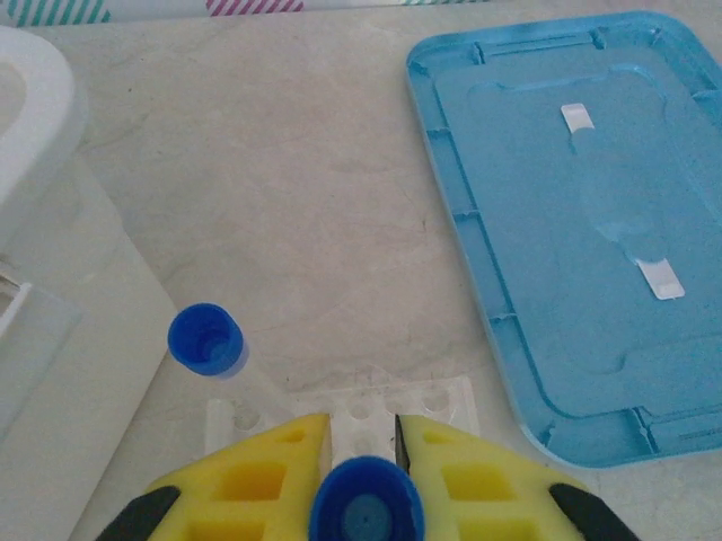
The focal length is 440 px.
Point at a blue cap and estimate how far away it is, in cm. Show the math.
Location: (367, 498)
Edge pixels: (315, 498), (419, 498)
Span in pixels = 419 - 315 = 104 px
Real span: about 1.4 cm
Depth = focal length * real span / span in pixels = 440 * 1.4 / 104 = 5.9 cm
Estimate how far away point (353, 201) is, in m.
0.31
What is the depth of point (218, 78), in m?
0.37
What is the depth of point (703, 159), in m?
0.32
